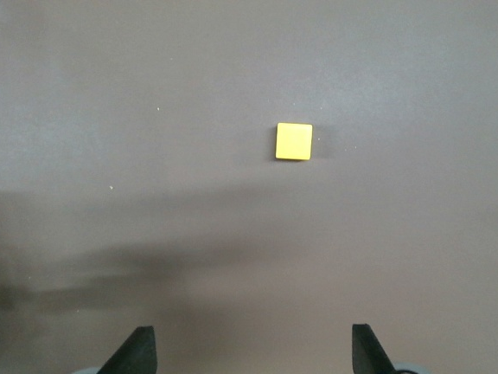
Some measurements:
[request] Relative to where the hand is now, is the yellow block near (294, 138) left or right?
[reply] right
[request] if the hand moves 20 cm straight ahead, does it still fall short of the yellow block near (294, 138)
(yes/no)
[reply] Yes
